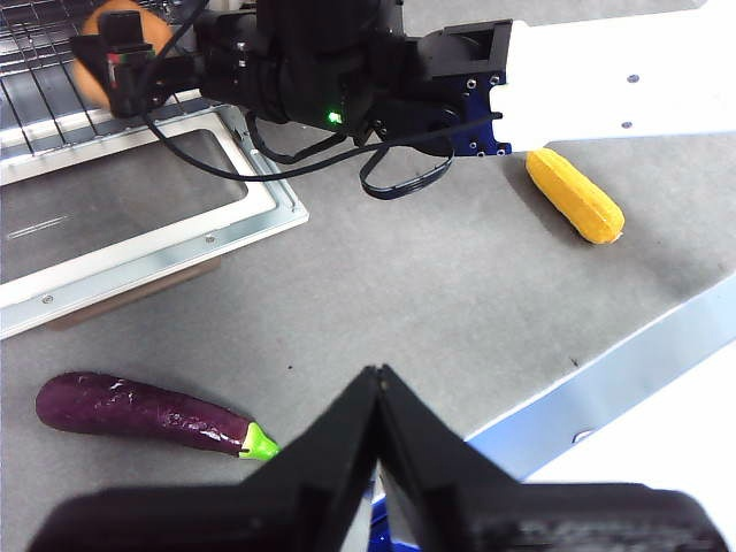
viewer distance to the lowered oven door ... 47.2 centimeters
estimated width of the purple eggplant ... 3.4 centimeters
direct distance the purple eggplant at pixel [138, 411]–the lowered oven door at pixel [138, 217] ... 18.5 centimeters
